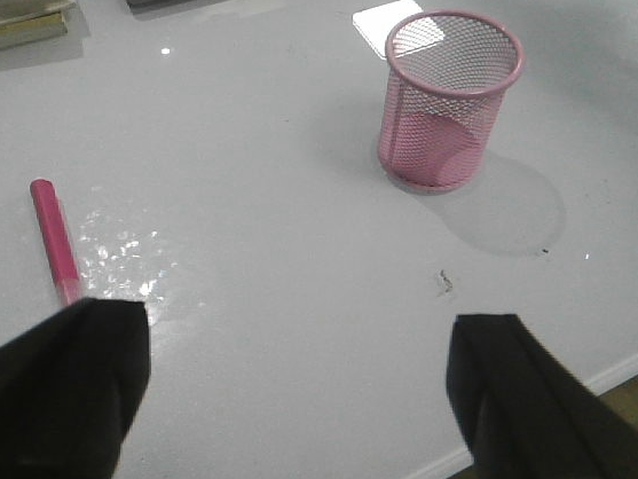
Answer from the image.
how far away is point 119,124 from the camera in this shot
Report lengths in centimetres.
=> 45.8 centimetres
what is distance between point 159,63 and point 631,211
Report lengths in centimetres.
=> 40.4 centimetres
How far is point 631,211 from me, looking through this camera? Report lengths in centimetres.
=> 41.3 centimetres
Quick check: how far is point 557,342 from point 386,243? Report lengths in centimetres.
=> 12.3 centimetres
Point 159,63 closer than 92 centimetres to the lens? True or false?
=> true
